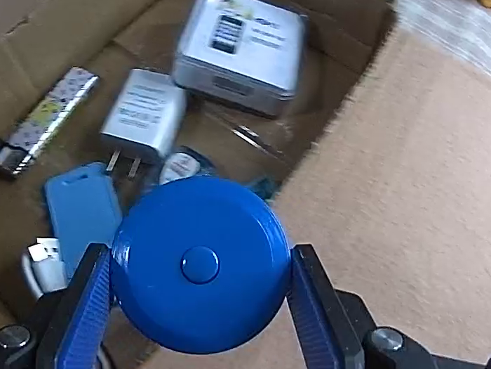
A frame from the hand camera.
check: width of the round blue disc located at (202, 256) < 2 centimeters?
No
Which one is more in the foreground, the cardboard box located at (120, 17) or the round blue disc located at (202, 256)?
The round blue disc
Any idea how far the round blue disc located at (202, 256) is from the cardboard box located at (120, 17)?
8.6 inches
